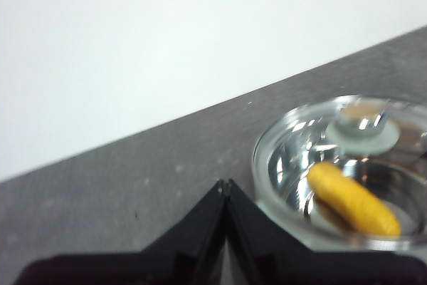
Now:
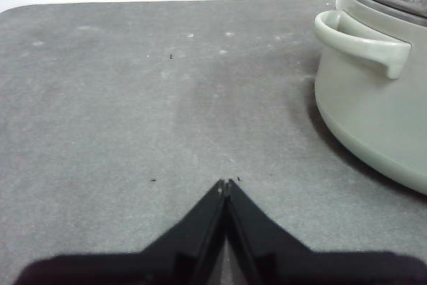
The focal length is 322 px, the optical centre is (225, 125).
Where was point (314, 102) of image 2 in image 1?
hidden
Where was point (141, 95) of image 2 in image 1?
hidden
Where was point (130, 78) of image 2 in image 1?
hidden
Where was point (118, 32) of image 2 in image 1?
[79, 204]
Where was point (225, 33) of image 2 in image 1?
[173, 173]
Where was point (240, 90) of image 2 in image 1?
hidden
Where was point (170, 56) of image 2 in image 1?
[134, 221]
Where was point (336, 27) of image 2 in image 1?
hidden
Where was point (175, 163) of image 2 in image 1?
out of view
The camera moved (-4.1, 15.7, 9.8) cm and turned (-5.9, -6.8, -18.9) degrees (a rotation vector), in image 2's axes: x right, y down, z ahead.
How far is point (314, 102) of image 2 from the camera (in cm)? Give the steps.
In image 1: hidden, so can't triangulate
Depth ≈ 36.8 cm
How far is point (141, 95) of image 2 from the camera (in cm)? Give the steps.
In image 1: hidden, so can't triangulate
Depth ≈ 38.1 cm
